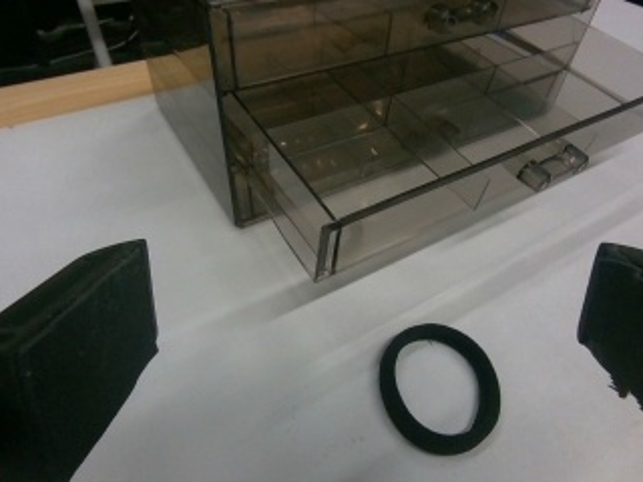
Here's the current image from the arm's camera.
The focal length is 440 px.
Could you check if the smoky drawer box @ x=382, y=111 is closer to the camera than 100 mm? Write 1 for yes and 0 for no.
0

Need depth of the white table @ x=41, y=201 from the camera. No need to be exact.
About 228 mm from the camera.

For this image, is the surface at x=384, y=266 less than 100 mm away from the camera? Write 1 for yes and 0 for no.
0

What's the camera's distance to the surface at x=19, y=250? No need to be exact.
Maybe 206 mm.

